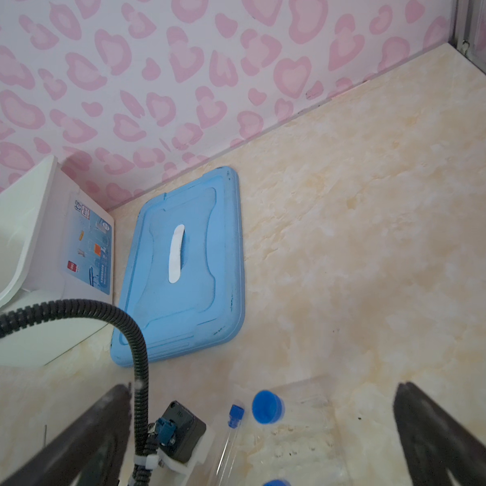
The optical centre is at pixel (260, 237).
What move, in centimetres along the camera axes (x right, y down, z forward), would bring the gripper's fingertips exactly to the blue lid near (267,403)? -> (0.5, 3.8, 6.7)
